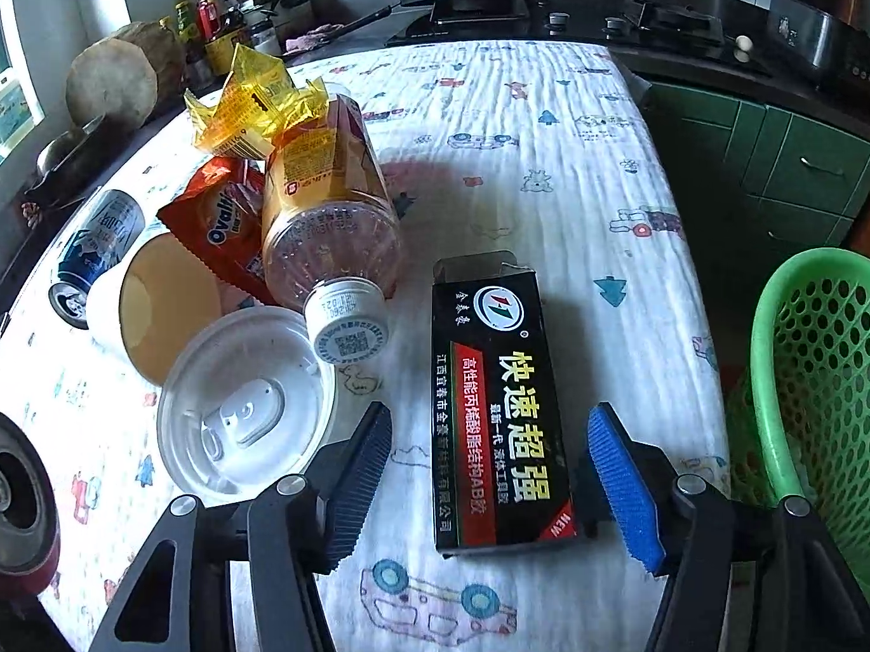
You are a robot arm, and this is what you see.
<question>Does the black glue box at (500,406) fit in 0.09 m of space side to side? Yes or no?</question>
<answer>Yes</answer>
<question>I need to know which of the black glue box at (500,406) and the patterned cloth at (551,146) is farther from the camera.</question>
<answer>patterned cloth</answer>
